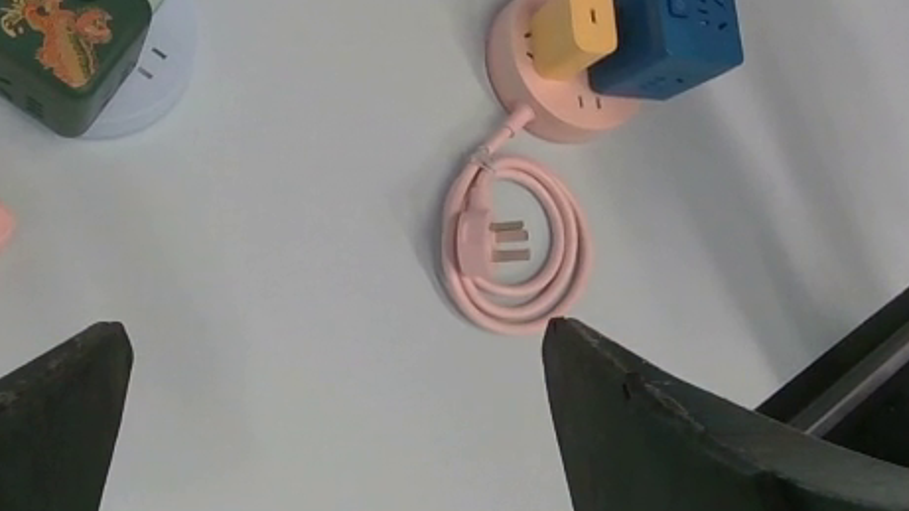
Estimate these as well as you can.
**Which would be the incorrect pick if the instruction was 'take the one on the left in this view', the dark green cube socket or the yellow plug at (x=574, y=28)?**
The yellow plug.

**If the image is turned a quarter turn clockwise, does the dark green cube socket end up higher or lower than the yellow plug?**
Higher.

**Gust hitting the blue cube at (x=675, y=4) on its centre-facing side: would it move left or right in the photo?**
Right.

